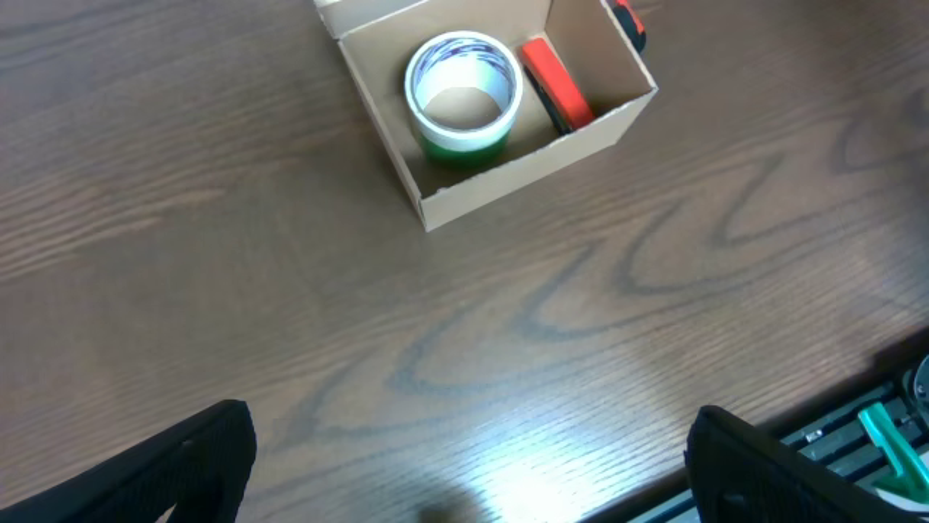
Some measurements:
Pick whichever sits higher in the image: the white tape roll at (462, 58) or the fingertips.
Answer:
In the image, the white tape roll at (462, 58) appears higher than the fingertips.
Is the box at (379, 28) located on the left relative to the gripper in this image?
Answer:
Yes.
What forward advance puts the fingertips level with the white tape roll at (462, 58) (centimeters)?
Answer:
35.1 cm from the fingertips.
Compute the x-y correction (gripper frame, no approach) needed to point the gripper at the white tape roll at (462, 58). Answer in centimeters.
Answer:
Move the gripper 0.5 cm left and 5.2 cm up.
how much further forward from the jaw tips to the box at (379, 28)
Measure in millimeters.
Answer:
317 mm from the fingertips.
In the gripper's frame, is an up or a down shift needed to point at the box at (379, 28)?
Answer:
In the gripper's frame, pointing straight at the box at (379, 28) requires the gripper to move up.
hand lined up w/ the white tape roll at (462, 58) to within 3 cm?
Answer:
No.
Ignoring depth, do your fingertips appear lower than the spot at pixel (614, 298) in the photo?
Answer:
Yes.
